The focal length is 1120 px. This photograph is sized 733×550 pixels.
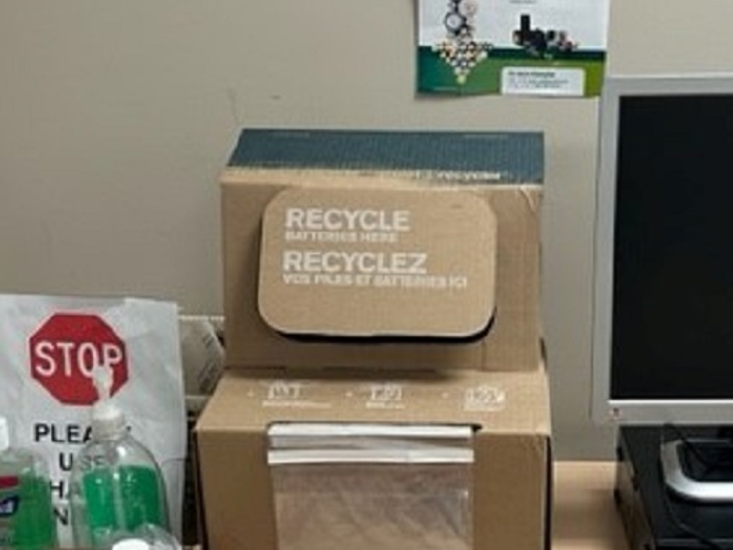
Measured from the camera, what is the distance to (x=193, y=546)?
1202 millimetres

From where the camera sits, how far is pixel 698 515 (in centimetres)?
115

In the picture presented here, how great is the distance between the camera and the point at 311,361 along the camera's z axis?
1.19 metres

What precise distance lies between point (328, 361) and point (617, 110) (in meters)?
0.39

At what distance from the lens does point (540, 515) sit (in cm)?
110

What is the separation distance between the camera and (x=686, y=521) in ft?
3.73

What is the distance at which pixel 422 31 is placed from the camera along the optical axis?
55.0 inches

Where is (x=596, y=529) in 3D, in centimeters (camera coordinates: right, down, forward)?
(28, 31, 133)

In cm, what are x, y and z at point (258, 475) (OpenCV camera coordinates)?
(-10, 20, 111)

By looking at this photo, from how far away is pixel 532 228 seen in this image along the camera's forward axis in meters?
1.15

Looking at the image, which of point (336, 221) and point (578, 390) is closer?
point (336, 221)

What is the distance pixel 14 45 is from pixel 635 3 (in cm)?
77

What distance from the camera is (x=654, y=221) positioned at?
3.64 ft

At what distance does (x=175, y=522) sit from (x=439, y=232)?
45cm

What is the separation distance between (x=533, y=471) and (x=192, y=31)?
71 centimetres

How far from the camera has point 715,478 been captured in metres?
1.19

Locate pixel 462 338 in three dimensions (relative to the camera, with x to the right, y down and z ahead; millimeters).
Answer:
(97, 63, 1115)

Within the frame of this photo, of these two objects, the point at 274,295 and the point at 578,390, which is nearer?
the point at 274,295

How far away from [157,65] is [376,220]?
446 mm

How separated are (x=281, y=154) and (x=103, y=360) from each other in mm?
302

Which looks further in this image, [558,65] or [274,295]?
[558,65]
